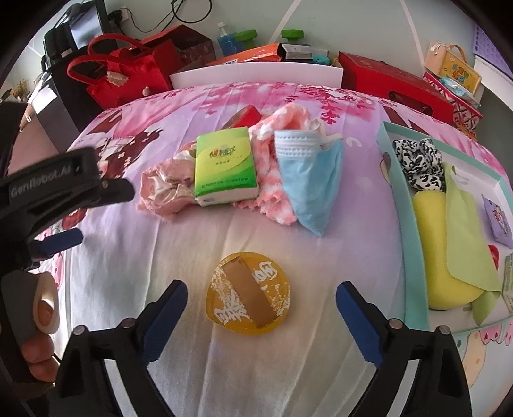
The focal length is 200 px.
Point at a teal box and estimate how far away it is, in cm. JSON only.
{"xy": [389, 151], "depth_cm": 15.9}
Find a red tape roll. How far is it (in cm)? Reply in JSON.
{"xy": [247, 117], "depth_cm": 17.5}
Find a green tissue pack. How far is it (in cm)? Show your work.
Pixel: (224, 164)
Edge pixels: (194, 172), (254, 161)
Size in the image = √((254 − 194)² + (172 − 161)²) = 61 px
Real size ≈ 4.6 cm
Depth = focal length × real size ÷ size in the image = 200 × 4.6 ÷ 61 = 15.1 cm
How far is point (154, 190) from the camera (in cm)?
15.6
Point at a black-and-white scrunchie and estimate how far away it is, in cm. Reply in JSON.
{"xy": [420, 160], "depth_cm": 13.3}
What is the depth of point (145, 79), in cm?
32.9
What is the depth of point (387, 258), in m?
0.127
